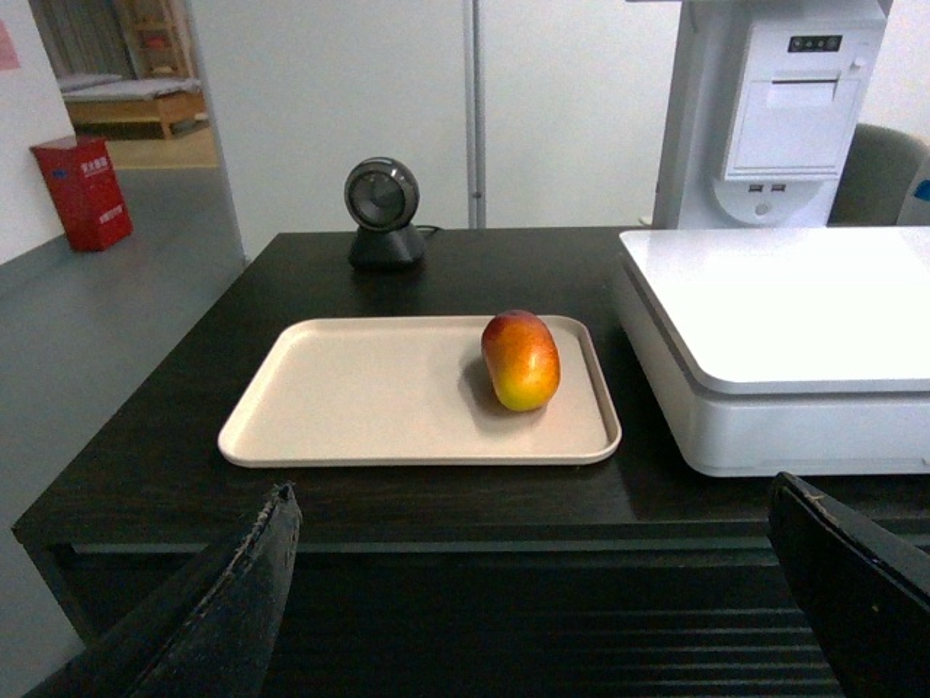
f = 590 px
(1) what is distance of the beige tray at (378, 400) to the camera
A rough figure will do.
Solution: 0.50 m
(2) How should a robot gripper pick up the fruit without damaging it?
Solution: Close the fingers gently around its sides and lift it without squeezing hard.
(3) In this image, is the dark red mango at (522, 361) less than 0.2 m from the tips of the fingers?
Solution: No
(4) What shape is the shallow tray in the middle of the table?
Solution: It is a rectangle with rounded corners.
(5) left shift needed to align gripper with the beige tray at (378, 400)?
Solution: Yes
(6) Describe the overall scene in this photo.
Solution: A dark table holds a shallow tray with a mango on it, a round black device on a stand, and a large white platform with an upright machine behind it. Dark gripper fingers reach in from the lower corners. In the background there are pale partition panels, a gray floor, a red box and a wooden bed-like frame.
